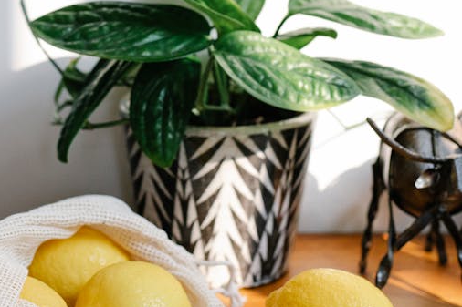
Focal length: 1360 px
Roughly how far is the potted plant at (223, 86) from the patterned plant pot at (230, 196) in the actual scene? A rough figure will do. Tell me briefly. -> Best guess: 3 inches.
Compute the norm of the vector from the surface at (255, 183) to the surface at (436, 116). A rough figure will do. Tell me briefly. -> Looks like 6 inches.
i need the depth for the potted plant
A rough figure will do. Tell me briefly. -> Its depth is about 38 inches.
